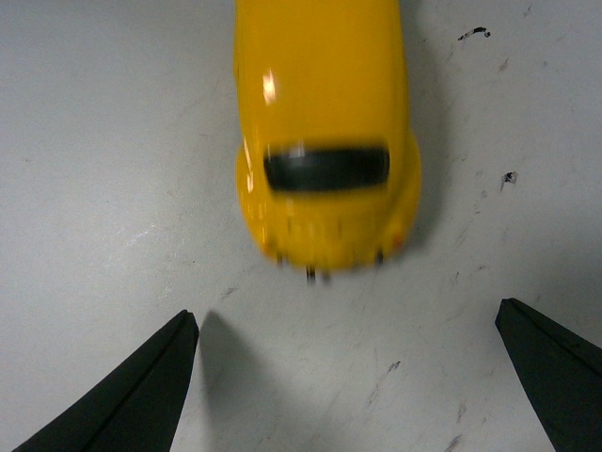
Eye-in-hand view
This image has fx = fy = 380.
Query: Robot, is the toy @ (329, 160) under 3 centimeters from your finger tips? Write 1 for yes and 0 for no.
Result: 0
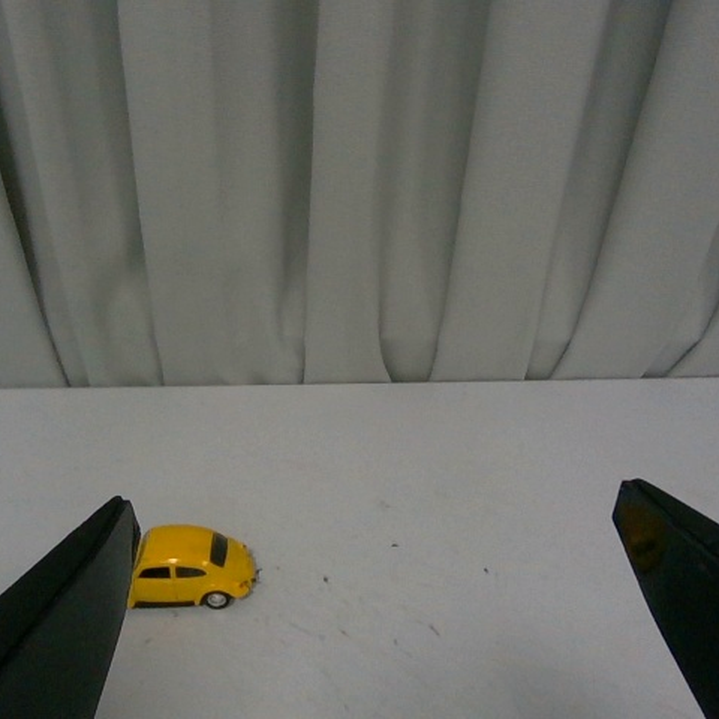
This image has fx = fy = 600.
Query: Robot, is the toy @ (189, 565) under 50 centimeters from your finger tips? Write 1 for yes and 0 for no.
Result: 1
